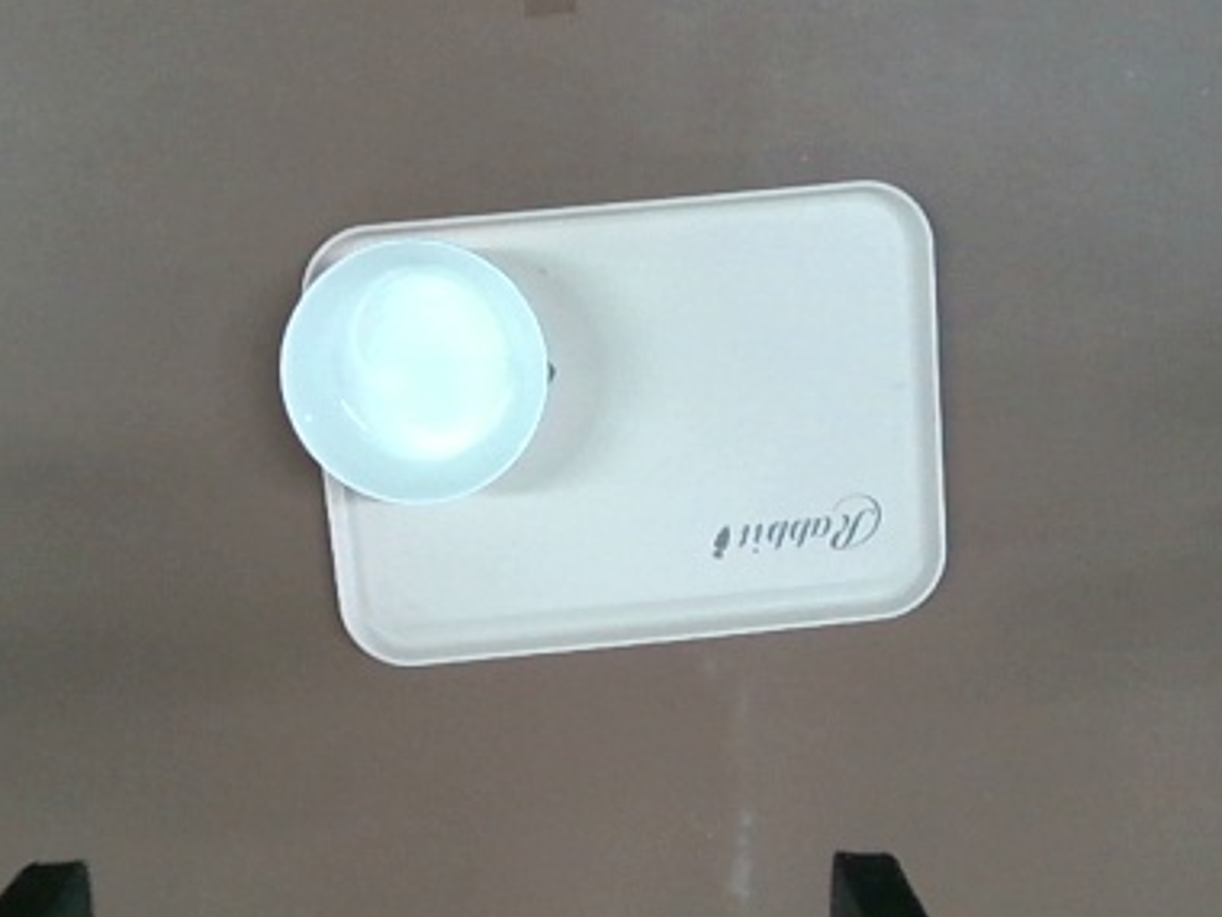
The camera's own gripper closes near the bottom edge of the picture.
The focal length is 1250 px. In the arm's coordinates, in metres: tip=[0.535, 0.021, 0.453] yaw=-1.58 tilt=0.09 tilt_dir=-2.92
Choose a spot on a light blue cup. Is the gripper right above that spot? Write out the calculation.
Light blue cup: pixel (413, 349)
Spot straight below the gripper: (507, 387)
Offset right in the picture: about -0.044 m
Offset up in the picture: about 0.018 m
Picture right, in the arm's axes = (cos(yaw), sin(yaw)) = (cos(-1.58), sin(-1.58)) = (-0.009, -1.000)
Picture up, in the arm's axes = (-sin(yaw), cos(yaw)) = (1.000, -0.009)
Move = offset right * picture right + offset up * picture up = -0.044 * (-0.009, -1.000) + 0.018 * (1.000, -0.009) = (0.018, 0.044) m
Target = tip + move = (0.535, 0.021) + (0.018, 0.044) = (0.553, 0.065) m
Distance to move = sqrt(0.018^2 + 0.044^2) = 0.048 m
Lined up (within 0.02 m)? 0.048 >= 0.02, so no
